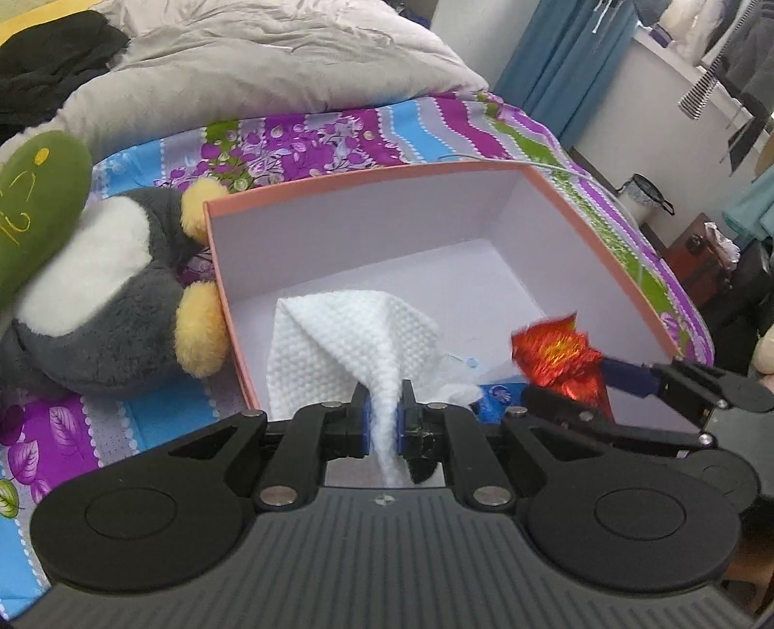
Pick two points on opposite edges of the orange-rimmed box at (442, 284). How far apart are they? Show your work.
Actual size ~ 16.7 cm
Edges: (428, 164), (450, 353)
Size in pixels = sqrt((450 - 428)**2 + (353 - 164)**2) = 190 px
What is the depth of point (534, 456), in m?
0.070
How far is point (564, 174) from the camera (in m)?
0.573
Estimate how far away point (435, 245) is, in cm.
37.8
